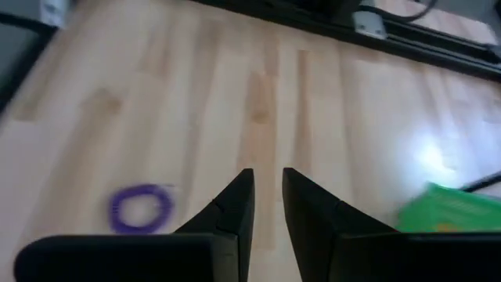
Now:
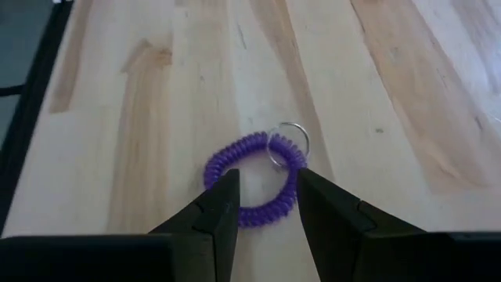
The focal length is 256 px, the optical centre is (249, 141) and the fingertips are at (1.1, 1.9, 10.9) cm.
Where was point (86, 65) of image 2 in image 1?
[53, 90]
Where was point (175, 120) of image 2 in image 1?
[105, 157]
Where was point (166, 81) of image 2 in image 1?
[109, 126]
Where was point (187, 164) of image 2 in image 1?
[101, 190]
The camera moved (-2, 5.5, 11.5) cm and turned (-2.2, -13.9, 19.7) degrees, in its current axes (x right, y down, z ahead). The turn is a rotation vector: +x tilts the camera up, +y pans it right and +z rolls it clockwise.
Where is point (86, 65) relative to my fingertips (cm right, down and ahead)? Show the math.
In image 1: (53, 90)
Lens distortion: small
Without the rotation = (53, 90) rotated by (2.2, 13.9, -19.7) degrees = (130, 138)
Parallax in y = 138 - 65 = 73 px
Pixels from centre = 138 - 141 = -3 px
Depth = (focal length * move down - pixels from centre * move ahead) / parallax = (256 * 5.5 - (-3) * 11.5) / 73 = (1408 - (-34.5)) / 73 = 1442.5 / 73 = 19.8 cm
Right of the camera: about -12.8 cm
Down from the camera: about -5.9 cm
Offset = (right, down, depth) - fingertips = (-12.8, -5.9, 19.8) - (1.1, 1.9, 10.9) = (-13.9, -7.8, 8.9) cm
Would the fingertips close on that exact spot? no
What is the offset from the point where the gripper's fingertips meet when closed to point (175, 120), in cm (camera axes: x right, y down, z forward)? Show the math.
In image 1: (105, 157)
Lens distortion: small
Without the rotation = (105, 157) rotated by (2.2, 13.9, -19.7) degrees = (188, 179)
Parallax in y = 179 - 120 = 59 px
Pixels from centre = 179 - 141 = 38 px
Depth = (focal length * move down - pixels from centre * move ahead) / parallax = (256 * 5.5 - 38 * 11.5) / 59 = (1408 - 437) / 59 = 971 / 59 = 16.5 cm
Right of the camera = (x - centre x) * depth / focal length = (175 - 249) * 16.5 / 256 = -4.8 cm
Down from the camera = (y - centre y) * depth / focal length = (120 - 141) * 16.5 / 256 = -1.4 cm
Offset = (right, down, depth) - fingertips = (-4.8, -1.4, 16.5) - (1.1, 1.9, 10.9) = (-5.9, -3.3, 5.6) cm
Would the fingertips close on that exact spot? no
